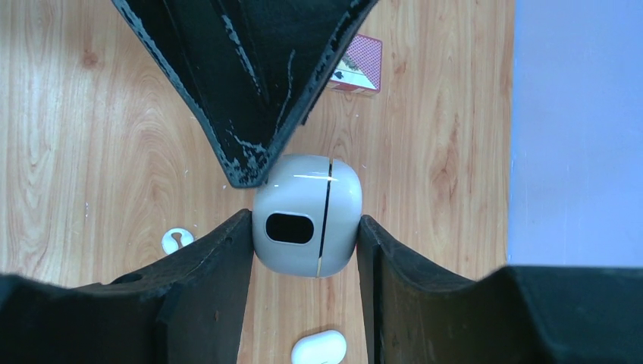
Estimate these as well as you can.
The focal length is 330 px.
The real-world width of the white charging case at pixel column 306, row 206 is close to 4.2 cm.
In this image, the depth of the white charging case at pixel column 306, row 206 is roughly 12.4 cm.
